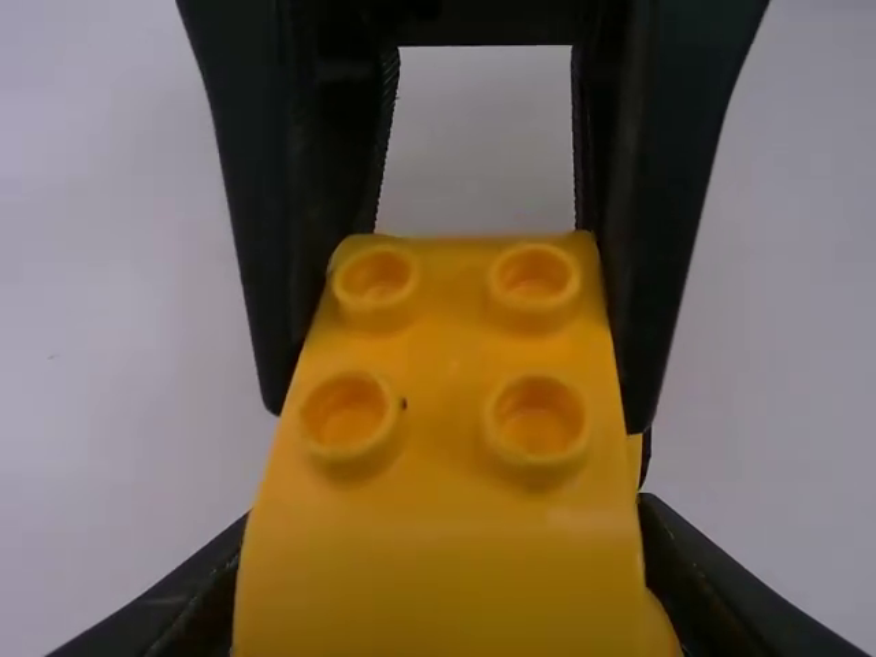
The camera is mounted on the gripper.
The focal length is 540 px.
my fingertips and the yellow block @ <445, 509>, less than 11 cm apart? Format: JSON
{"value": true}

